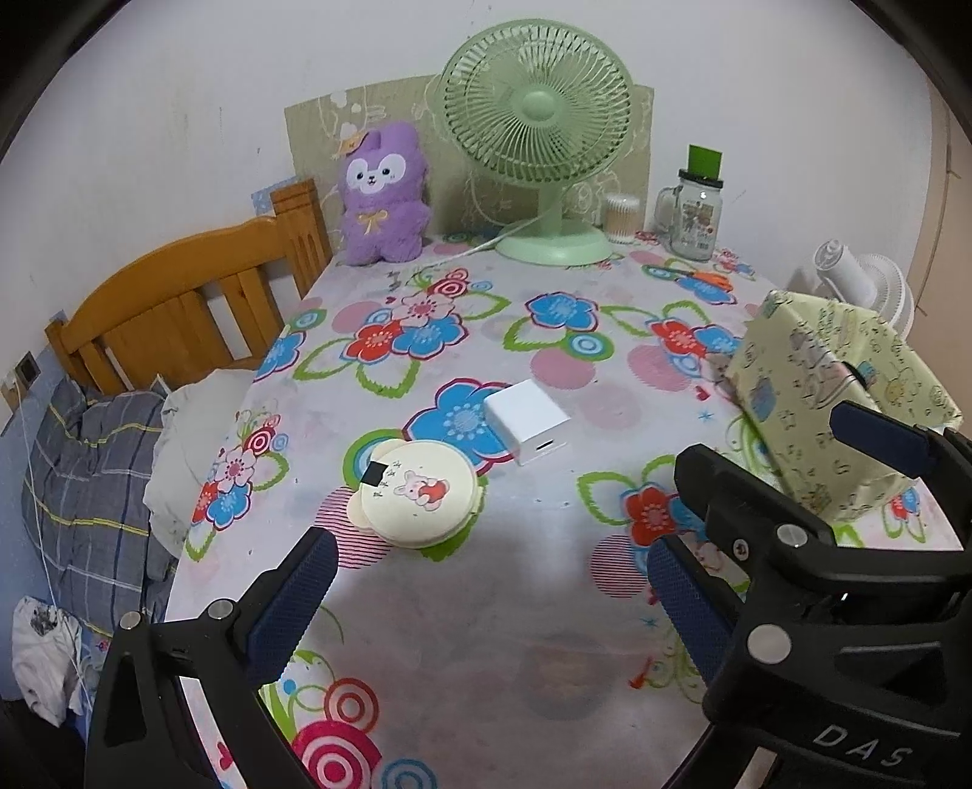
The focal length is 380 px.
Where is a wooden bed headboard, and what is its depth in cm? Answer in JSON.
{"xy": [183, 304], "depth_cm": 53.2}
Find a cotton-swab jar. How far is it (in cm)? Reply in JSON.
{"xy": [621, 217], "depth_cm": 48.9}
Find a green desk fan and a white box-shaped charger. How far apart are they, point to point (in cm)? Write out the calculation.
Green desk fan: pixel (538, 134), depth ≈ 29.8 cm
White box-shaped charger: pixel (529, 423), depth ≈ 22.8 cm
Offset in the image plane ≈ 29.9 cm
Depth offset = 29.8 - 22.8 = 7.0 cm
Total distance = √(offset in the image plane² + depth offset²) = √(29.9² + 7.0²) = 30.7 cm
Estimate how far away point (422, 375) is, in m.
0.303
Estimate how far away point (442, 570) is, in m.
0.189
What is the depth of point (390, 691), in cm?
14.3
